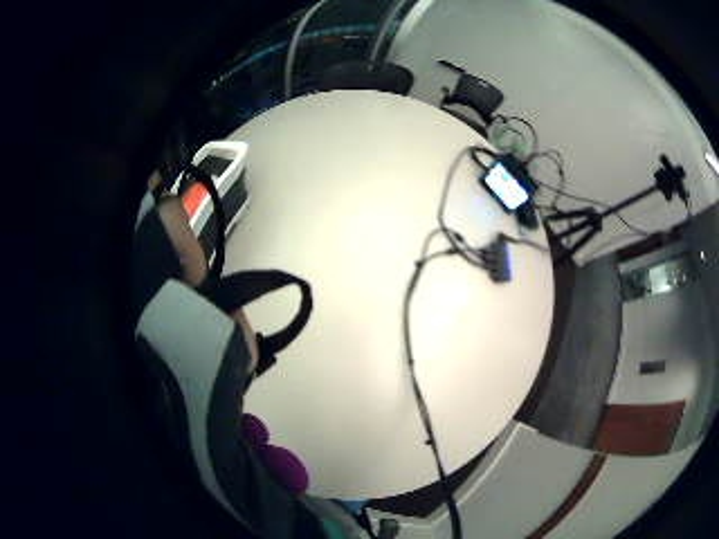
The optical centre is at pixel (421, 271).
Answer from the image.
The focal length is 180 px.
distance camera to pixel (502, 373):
310 millimeters
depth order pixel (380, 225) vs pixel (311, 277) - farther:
Pixel (380, 225)
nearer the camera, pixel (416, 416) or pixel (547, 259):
Pixel (416, 416)
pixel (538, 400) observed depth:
1255 millimeters
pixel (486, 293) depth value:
353 millimeters
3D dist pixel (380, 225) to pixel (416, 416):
340 millimeters
